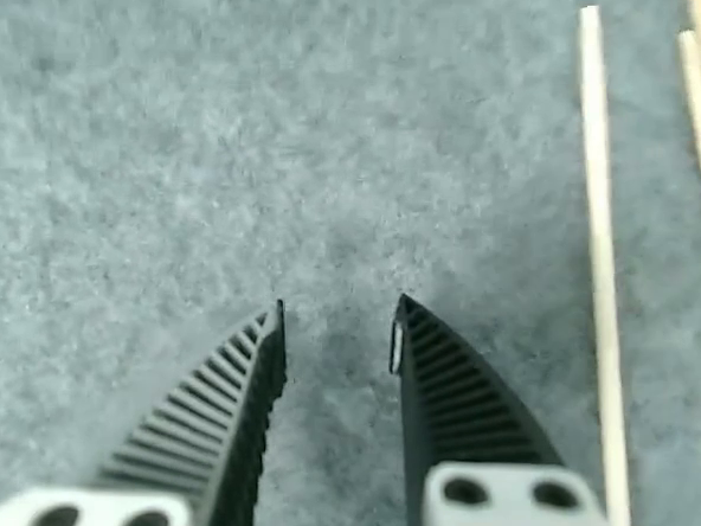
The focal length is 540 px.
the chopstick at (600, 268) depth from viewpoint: 16.1cm
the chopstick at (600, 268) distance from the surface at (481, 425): 9.0cm
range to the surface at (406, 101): 16.2cm
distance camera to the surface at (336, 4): 16.4cm
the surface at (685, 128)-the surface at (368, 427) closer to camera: the surface at (368, 427)
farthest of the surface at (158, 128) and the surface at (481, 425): the surface at (158, 128)
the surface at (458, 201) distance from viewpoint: 15.9cm
